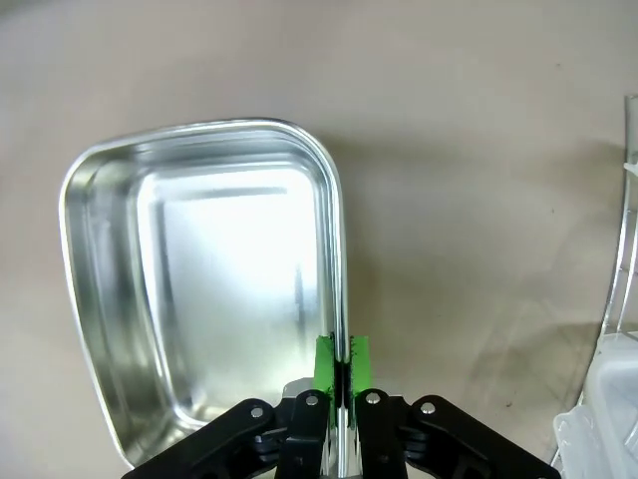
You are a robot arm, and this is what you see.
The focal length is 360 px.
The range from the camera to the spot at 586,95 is 15.5 cm.
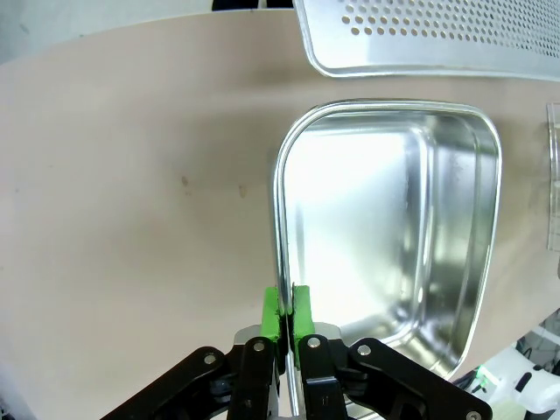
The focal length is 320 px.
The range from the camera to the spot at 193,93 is 29.0 cm.
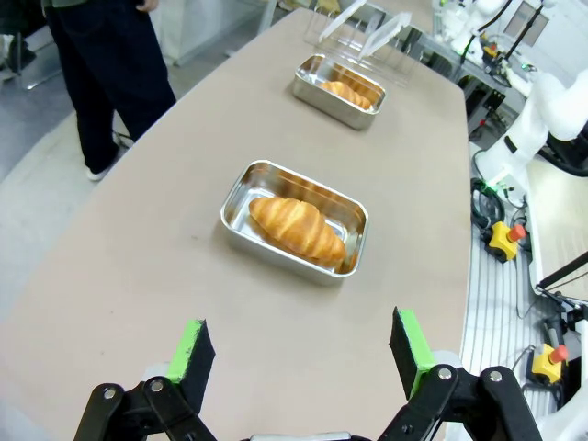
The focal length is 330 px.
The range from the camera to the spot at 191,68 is 202.2 cm.
